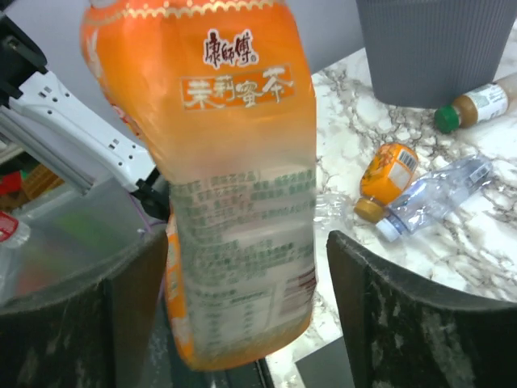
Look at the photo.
With +z pointing forward from the camera, does the orange bottle at [208, 76] have the lesser z coordinate compared with the white cap at [384, 226]?
[1] yes
[2] no
-> 1
Mirror the photo across its vertical centre line. From the white cap at [384, 226], which way is the orange bottle at [208, 76] now, right or left?
[1] left
[2] right
-> 2
Plotting raw top-origin pixel (x, y) centers on a standard y-up chart, which point sits nearer the chart's top, the orange bottle at [208, 76] or the white cap at [384, 226]?
[1] the white cap
[2] the orange bottle
-> 1
To centre the white cap at [384, 226] in a zoomed-in view, which direction should the image itself be dragged, right or left?
[1] left
[2] right
-> 1
Zoomed in at the bottom of this image and scrolling up, which of the orange bottle at [208, 76] or the white cap at [384, 226] comes into view first?
[1] the white cap
[2] the orange bottle
-> 1
